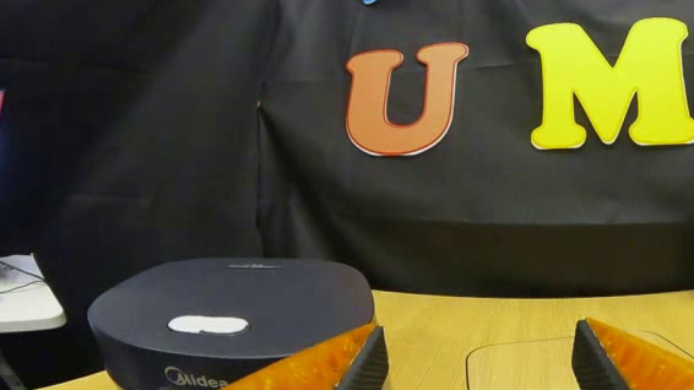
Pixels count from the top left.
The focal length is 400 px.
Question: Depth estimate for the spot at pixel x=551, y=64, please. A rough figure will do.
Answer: About 63 cm.

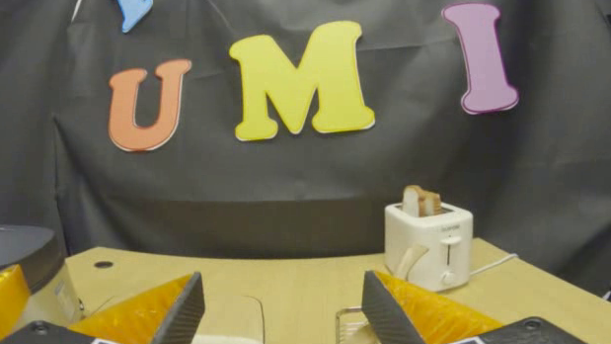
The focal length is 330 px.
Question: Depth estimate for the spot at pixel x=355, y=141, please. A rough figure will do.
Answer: About 76 cm.

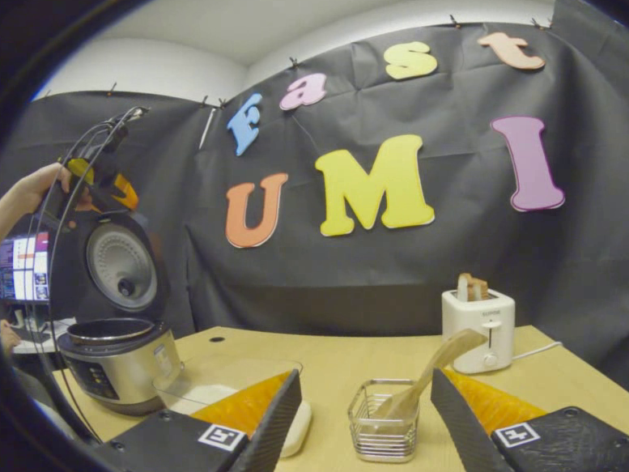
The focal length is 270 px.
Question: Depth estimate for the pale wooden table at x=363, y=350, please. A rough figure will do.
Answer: About 63 cm.

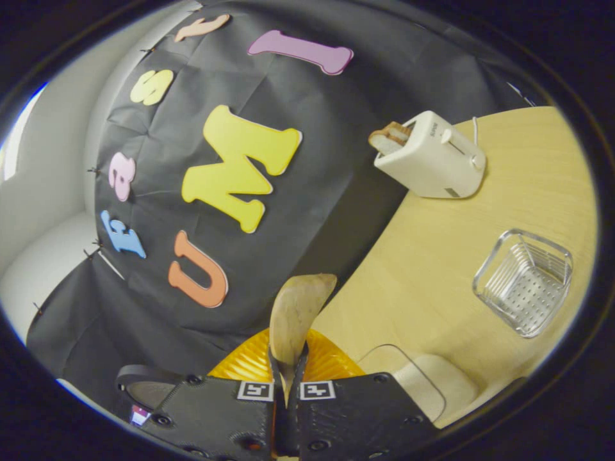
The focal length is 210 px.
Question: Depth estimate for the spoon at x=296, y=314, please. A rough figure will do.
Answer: About 9 cm.

